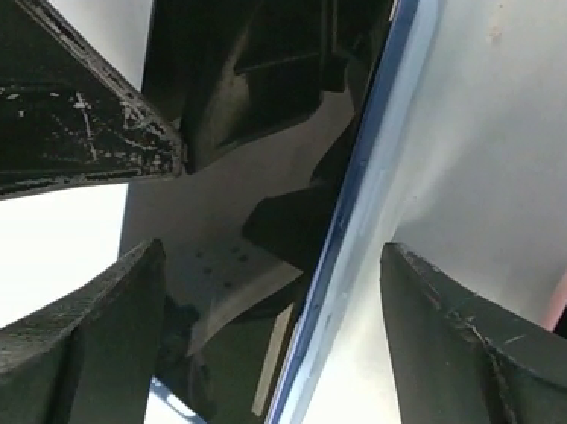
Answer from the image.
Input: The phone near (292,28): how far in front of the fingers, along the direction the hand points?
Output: 37 mm
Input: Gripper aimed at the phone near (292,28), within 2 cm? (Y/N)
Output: N
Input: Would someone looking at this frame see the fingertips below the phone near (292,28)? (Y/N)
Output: Y
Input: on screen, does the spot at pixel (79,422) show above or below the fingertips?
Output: below
